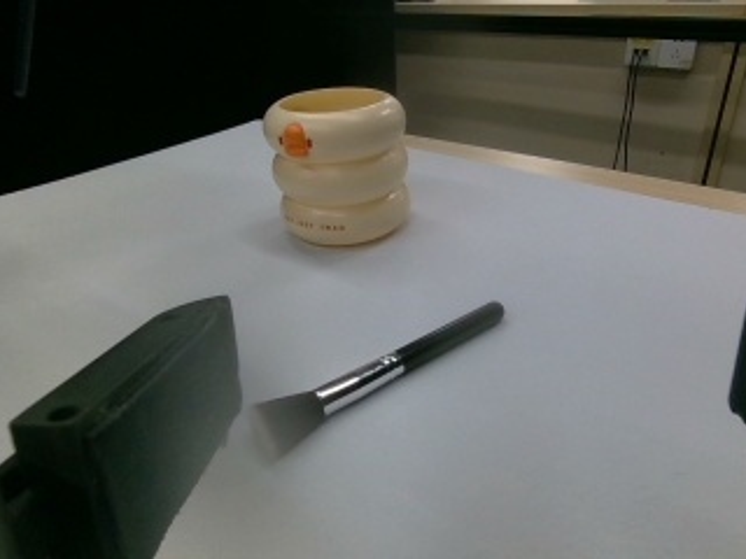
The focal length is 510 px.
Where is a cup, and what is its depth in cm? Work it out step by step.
Pixel: (339, 166)
Edges: (273, 170), (406, 163)
Apparent size = sqrt((406 - 273)^2 + (170 - 163)^2) = 133 px
True size: about 9.6 cm
Distance from the camera = focal length * true size / apparent size = 510 * 9.6 / 133 = 36.8 cm
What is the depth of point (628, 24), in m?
1.029
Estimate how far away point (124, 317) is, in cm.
31.5
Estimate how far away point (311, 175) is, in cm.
34.8
